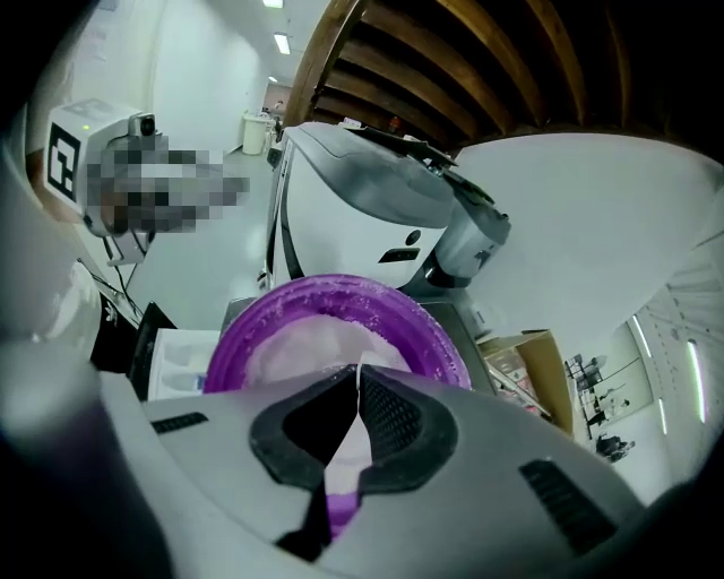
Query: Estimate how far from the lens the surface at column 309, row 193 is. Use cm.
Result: approximately 36.0cm
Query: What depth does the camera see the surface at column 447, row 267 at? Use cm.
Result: approximately 86.7cm
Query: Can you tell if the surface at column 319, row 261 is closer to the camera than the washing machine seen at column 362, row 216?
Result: no
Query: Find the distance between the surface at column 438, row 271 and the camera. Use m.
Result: approximately 0.893m
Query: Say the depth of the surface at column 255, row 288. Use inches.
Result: approximately 44.9in
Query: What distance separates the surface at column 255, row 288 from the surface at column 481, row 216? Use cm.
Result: approximately 146.8cm
